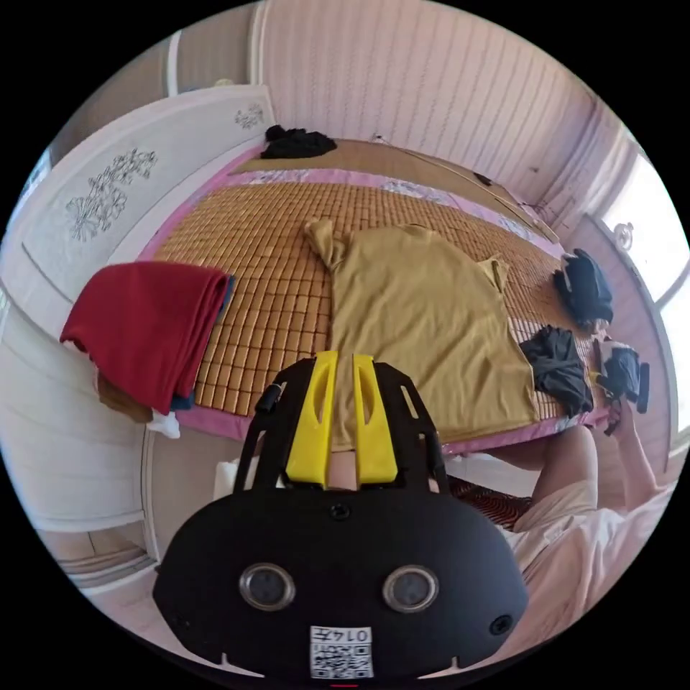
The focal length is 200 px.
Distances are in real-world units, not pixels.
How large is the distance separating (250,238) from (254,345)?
333 millimetres

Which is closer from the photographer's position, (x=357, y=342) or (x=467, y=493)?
(x=357, y=342)

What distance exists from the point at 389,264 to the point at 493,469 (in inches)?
47.50

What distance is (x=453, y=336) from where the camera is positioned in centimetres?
39.7

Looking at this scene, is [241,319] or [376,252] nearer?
[241,319]

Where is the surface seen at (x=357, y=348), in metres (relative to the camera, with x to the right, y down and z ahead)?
(0.018, -0.009, 0.362)

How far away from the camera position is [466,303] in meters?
0.44

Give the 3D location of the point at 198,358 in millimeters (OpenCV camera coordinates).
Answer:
(-251, 8, 288)

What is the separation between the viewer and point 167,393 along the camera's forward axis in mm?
233

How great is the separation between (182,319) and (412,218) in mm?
706

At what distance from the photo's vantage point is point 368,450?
2.69 inches

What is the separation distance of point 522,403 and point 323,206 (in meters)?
0.78

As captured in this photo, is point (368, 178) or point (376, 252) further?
point (368, 178)

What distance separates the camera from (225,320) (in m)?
0.37

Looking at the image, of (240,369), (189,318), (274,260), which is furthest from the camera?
(274,260)

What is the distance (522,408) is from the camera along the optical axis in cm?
34.5

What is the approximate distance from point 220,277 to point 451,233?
69.3cm

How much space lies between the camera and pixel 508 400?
35.0 centimetres

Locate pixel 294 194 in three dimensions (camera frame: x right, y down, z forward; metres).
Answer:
(-0.190, -0.568, 0.580)

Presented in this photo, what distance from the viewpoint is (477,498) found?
40.4cm

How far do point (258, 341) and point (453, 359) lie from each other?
1.255ft

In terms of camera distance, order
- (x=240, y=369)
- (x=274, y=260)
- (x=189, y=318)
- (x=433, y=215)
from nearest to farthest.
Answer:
(x=189, y=318), (x=240, y=369), (x=274, y=260), (x=433, y=215)

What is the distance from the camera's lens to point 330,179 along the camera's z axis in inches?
25.88
